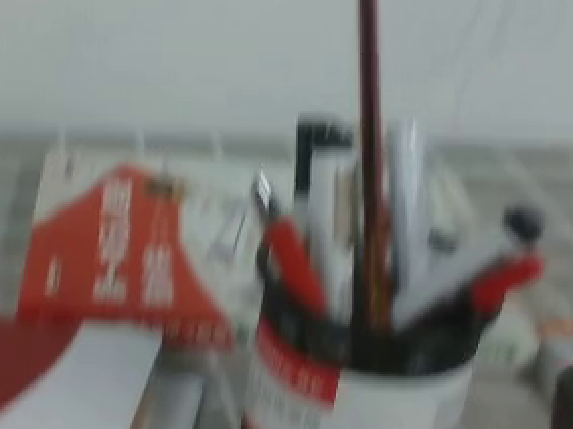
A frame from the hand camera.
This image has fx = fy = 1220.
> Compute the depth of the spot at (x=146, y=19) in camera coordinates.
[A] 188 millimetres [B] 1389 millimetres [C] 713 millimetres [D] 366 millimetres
C
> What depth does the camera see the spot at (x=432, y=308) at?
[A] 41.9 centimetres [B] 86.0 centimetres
A
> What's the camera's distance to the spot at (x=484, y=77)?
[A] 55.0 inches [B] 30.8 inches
B
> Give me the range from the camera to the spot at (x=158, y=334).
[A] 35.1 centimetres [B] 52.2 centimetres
B
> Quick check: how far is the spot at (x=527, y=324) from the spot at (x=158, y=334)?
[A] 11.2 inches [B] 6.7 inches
B
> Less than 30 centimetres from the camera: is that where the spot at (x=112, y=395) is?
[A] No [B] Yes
A
